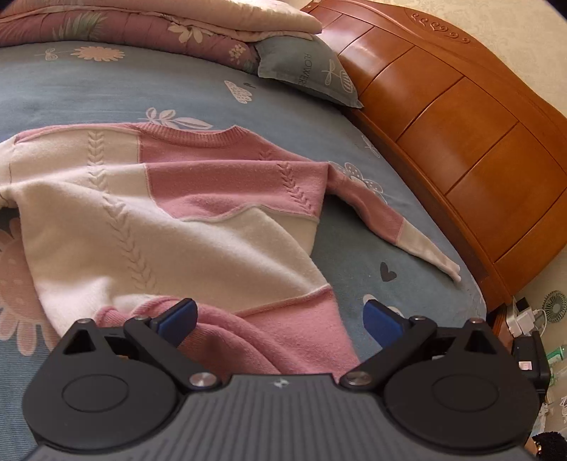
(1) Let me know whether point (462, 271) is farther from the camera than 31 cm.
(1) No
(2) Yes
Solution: (2) Yes
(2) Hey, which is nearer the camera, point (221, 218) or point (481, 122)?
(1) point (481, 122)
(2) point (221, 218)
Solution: (2) point (221, 218)
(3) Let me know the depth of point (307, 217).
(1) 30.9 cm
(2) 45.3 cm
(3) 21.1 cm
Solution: (1) 30.9 cm
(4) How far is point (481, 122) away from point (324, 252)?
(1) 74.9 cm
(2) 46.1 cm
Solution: (1) 74.9 cm
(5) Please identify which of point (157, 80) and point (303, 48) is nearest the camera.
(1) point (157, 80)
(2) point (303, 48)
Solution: (1) point (157, 80)
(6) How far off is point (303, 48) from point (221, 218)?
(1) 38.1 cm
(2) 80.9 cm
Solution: (2) 80.9 cm
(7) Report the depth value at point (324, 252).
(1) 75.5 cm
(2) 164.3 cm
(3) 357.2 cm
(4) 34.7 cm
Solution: (4) 34.7 cm
